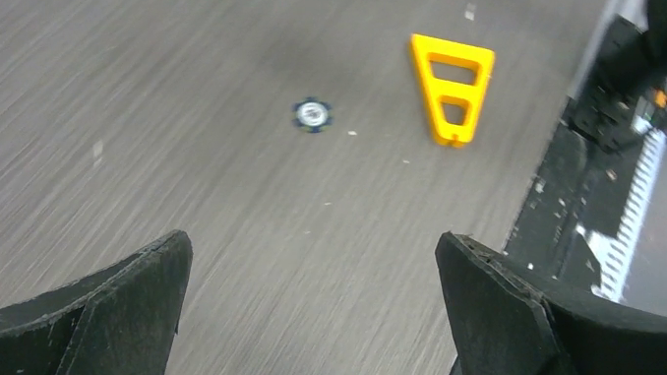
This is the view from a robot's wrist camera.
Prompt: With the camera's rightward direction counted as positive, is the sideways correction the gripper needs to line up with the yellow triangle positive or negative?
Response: positive

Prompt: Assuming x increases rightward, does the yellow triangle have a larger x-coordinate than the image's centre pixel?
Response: yes

